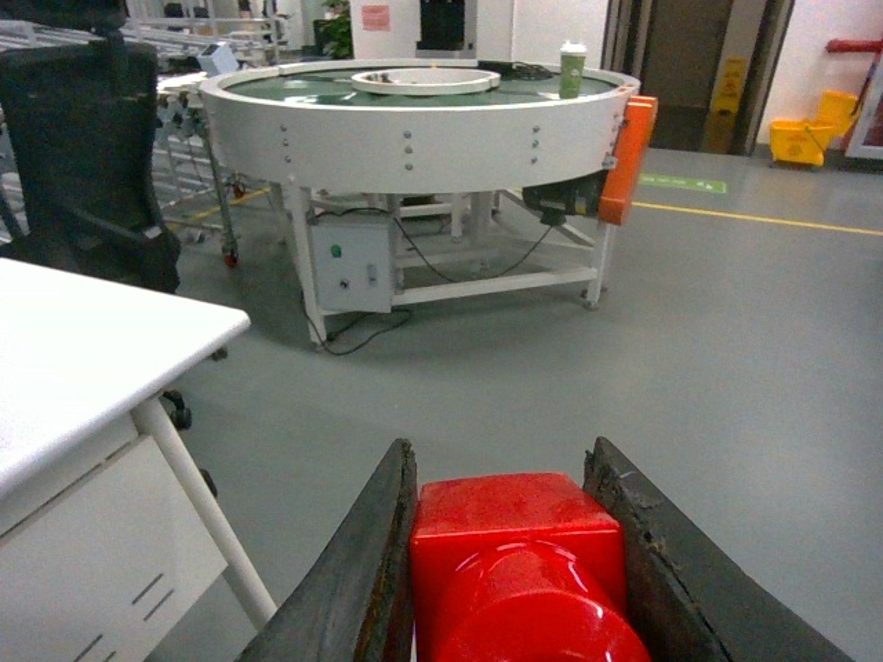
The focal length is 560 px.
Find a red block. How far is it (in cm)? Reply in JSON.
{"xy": [519, 564], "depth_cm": 7.3}
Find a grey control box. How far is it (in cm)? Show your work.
Position in the image: (353, 244)
Edges: (351, 213), (351, 311)
Size in pixels = 311 - 213 = 98 px
Actual size ≈ 33.6 cm
Depth = focal length * actual size / size in pixels = 560 * 33.6 / 98 = 192.0 cm
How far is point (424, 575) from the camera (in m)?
0.077
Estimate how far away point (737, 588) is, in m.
0.066
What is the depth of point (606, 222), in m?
1.986
